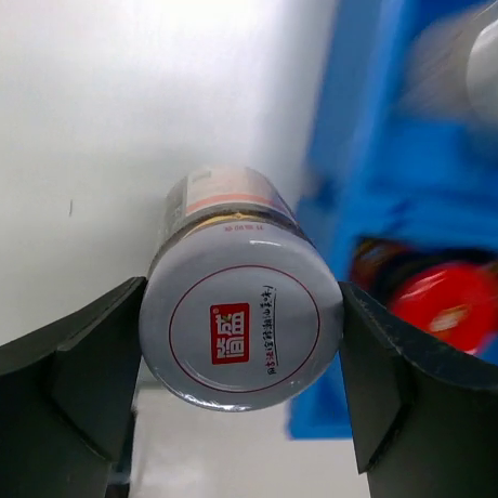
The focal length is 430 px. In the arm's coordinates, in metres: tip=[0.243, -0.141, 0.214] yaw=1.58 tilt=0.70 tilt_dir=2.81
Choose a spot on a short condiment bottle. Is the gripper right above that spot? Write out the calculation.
Short condiment bottle: pixel (240, 315)
Spot straight below the gripper: (241, 290)
Offset right in the image ≈ -0.007 m
Offset up in the image ≈ 0.003 m
Image right, in the arm's axes = (cos(yaw), sin(yaw)) = (cos(1.58), sin(1.58)) = (-0.009, 1.000)
Image up, in the arm's axes = (-sin(yaw), cos(yaw)) = (-1.000, -0.009)
Move = offset right × image right + offset up × image up = -0.007 × (-0.009, 1.000) + 0.003 × (-1.000, -0.009) = (-0.003, -0.007) m
Target = tip + move = (0.243, -0.141) + (-0.003, -0.007) = (0.240, -0.148) m
Distance to move = √((-0.003)² + (-0.007)²) = 0.008 m
Lined up (within 0.02 m)? 0.008 < 0.02, so yes
